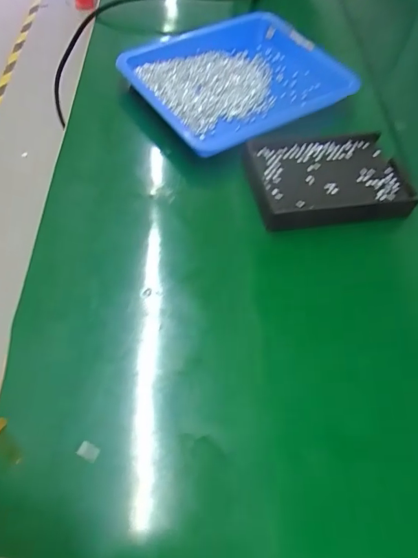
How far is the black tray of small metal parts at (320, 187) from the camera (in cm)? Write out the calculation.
Edges: (251, 189), (403, 172)
Actual span: about 13.9 cm
Apparent span = sqrt((403 - 251)^2 + (189 - 172)^2) = 153 px
Focal length: about 430 px
Distance from the camera = focal length * actual span / apparent span = 430 * 13.9 / 153 = 39.1 cm
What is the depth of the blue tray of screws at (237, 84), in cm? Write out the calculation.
Edges: (116, 59), (359, 87)
Actual span: about 26.8 cm
Apparent span = sqrt((359 - 116)^2 + (87 - 59)^2) = 245 px
Distance from the camera = focal length * actual span / apparent span = 430 * 26.8 / 245 = 47.0 cm
